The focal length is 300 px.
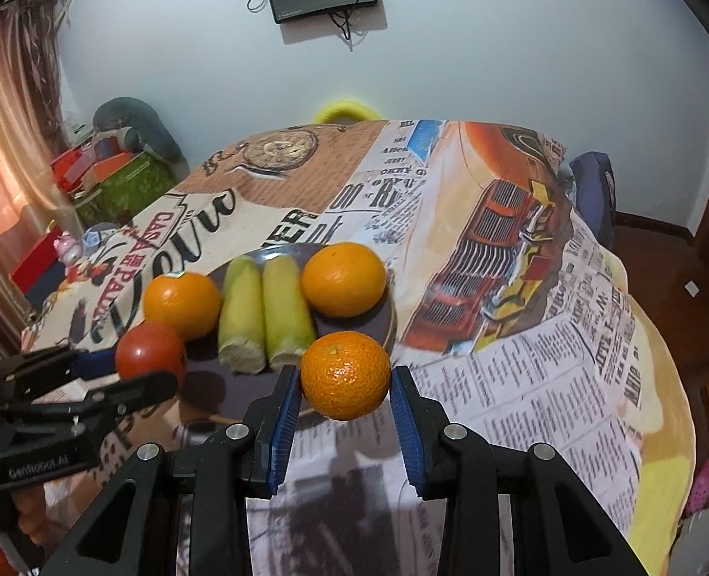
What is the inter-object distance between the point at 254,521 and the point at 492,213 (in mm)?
348

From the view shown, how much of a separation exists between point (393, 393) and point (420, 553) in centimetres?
10.6

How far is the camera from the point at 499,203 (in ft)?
1.007

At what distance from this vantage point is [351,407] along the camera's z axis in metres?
0.106

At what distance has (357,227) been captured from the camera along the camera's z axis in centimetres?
32.9

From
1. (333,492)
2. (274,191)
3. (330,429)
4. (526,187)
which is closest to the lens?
(333,492)

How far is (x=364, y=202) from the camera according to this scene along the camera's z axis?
0.359 m

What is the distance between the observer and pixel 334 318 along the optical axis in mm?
236

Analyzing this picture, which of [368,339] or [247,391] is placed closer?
[368,339]

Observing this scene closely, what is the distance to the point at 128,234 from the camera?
373 mm

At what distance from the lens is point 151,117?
106.3 centimetres

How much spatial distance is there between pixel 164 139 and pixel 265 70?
0.620 m

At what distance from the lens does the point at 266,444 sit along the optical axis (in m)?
0.071

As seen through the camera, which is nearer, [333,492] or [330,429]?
[333,492]

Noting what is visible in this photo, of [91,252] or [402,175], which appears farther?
[91,252]

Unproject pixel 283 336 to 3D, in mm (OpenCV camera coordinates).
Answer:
(-46, 31, 191)

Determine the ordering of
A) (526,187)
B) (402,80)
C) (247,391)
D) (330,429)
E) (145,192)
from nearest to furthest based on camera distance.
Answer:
(330,429) < (247,391) < (526,187) < (402,80) < (145,192)

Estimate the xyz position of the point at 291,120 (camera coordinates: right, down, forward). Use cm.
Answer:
(-27.1, -74.5, 117.0)

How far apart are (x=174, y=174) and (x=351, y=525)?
1794mm

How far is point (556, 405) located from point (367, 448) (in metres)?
0.129

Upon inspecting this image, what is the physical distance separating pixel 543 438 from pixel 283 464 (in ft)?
0.535

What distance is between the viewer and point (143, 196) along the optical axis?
3.931 feet

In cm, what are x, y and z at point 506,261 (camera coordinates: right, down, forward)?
(14.0, -2.5, 25.4)
